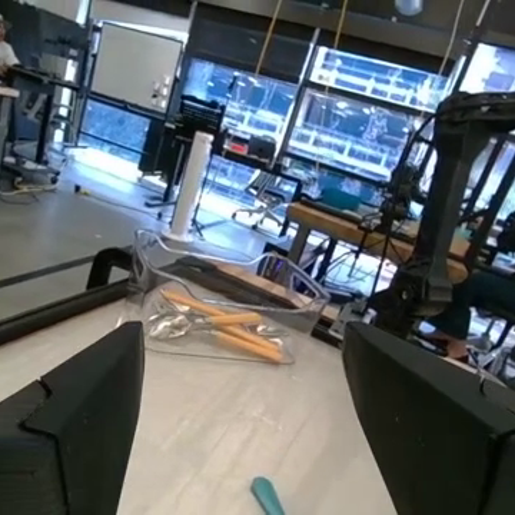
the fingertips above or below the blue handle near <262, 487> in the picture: Above
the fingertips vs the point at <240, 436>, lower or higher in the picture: Higher
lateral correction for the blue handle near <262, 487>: Right
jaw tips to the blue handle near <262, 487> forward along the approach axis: 21.5 centimeters
